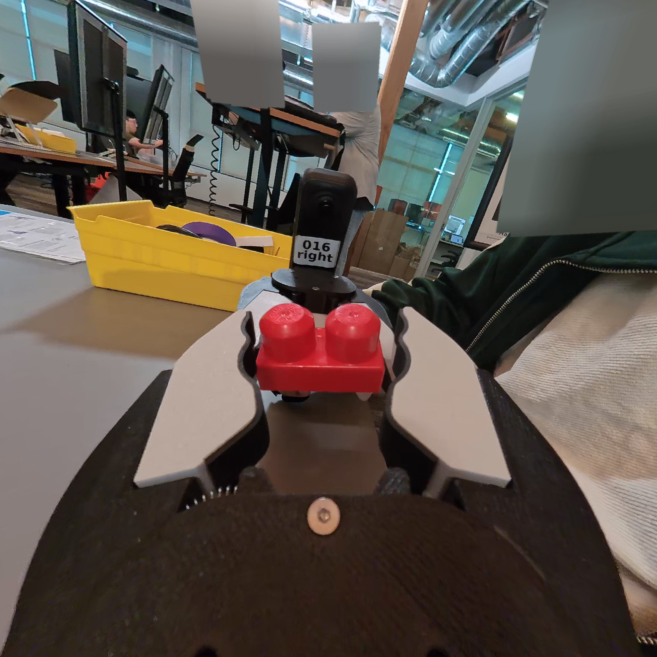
Q1. Of the two, the spot at pixel [491, 48] and the spot at pixel [450, 134], which one is farther back? Tell me briefly.
A1. Probably the spot at pixel [450, 134].

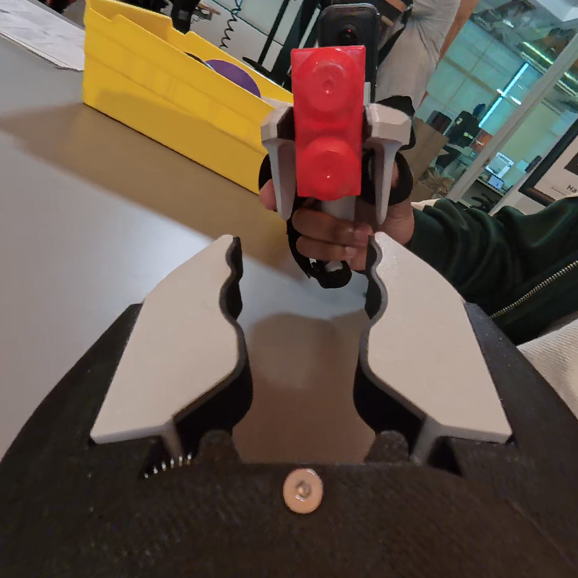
Q2. Of the two, the spot at pixel [370, 90] and the spot at pixel [225, 406], which one is farther back? Tell me briefly.
A2. Probably the spot at pixel [370, 90].

